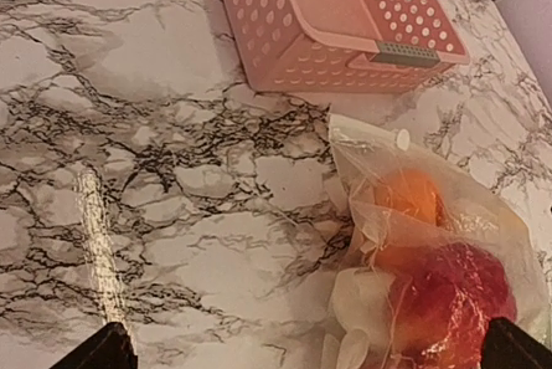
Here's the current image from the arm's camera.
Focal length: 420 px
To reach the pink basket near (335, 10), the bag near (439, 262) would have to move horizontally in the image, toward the left.
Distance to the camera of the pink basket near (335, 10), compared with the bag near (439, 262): farther.
